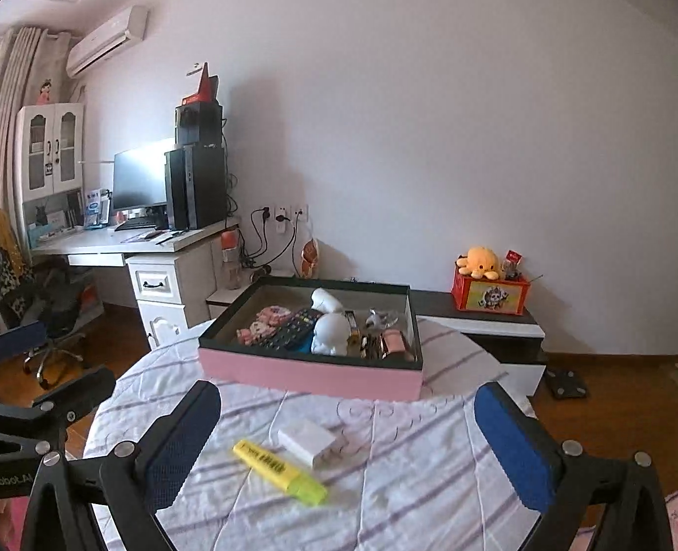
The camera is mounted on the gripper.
Is the separation between the pink cardboard box near (312, 377) and the camera under 200 millimetres? Reply YES or NO. -> NO
From where the camera is, is the striped white quilt near (401, 528) the more distant one compared to the small white plastic charger block near (309, 440)? Reply YES or NO. -> NO
Where along the depth axis is the flat yellow plastic highlighter pen near (280, 471), counting from the camera? -> approximately 226 millimetres
does point (524, 351) sit closer to the lens than point (348, 184) does
Reply YES or NO. -> YES
Now find how far the striped white quilt near (401, 528) is from the small white plastic charger block near (309, 440). -> approximately 120 millimetres
Distance of point (252, 493) from the lens? -> approximately 210 millimetres
